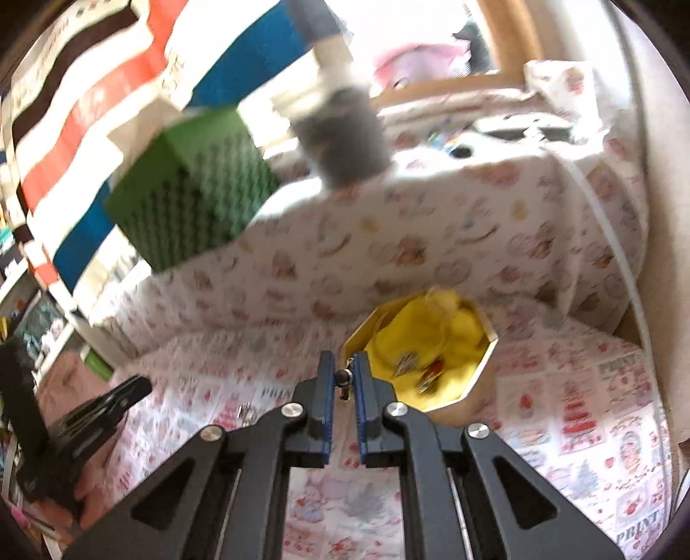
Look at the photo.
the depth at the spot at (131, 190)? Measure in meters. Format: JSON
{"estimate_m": 0.199}
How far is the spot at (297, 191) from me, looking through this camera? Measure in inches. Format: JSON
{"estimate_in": 10.4}
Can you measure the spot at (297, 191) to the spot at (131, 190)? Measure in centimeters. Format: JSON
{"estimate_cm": 18.9}
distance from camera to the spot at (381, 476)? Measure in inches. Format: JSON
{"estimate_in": 6.4}
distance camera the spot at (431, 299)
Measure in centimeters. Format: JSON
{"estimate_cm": 21.4}
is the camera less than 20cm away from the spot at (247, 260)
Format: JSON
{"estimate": false}
